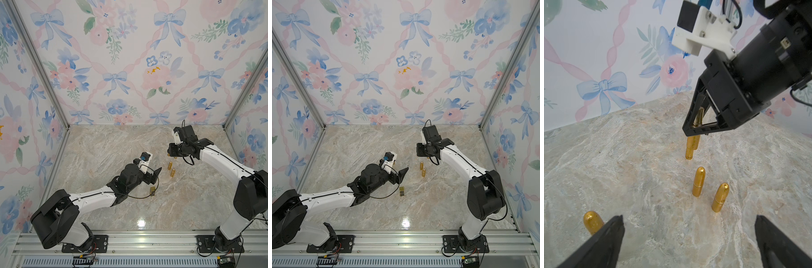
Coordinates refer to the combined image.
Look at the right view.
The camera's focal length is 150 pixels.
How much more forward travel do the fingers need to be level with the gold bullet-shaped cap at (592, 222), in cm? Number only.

6.5

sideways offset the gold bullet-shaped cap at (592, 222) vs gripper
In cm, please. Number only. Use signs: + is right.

-12.7

